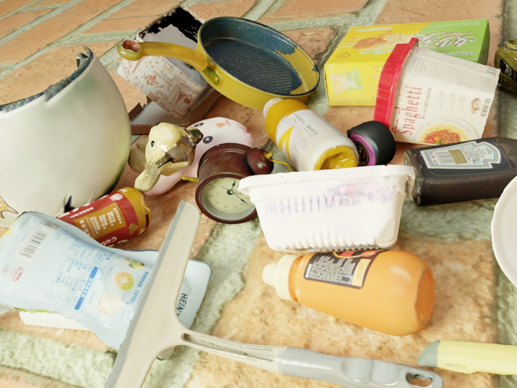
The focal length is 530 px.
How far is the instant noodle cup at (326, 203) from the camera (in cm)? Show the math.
Opposite edges: (237, 190), (414, 177)
True span ~ 15.7 cm
Apparent span = sqrt((414 - 237)**2 + (190 - 177)**2) = 177 px
Depth = focal length * true span / apparent span = 530 * 15.7 / 177 = 47.0 cm
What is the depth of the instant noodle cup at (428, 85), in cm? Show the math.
Opposite edges: (378, 81), (488, 115)
True span ~ 13.8 cm
Apparent span = sqrt((488 - 378)**2 + (115 - 81)**2) = 115 px
Depth = focal length * true span / apparent span = 530 * 13.8 / 115 = 63.6 cm
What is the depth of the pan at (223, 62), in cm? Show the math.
Opposite edges: (118, 47), (318, 82)
True span ~ 28.7 cm
Apparent span = sqrt((318 - 118)**2 + (82 - 47)**2) = 203 px
Depth = focal length * true span / apparent span = 530 * 28.7 / 203 = 74.9 cm
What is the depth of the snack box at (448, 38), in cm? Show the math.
Opposite edges: (323, 68), (488, 58)
True span ~ 24.3 cm
Apparent span = sqrt((488 - 323)**2 + (68 - 58)**2) = 165 px
Depth = focal length * true span / apparent span = 530 * 24.3 / 165 = 78.1 cm
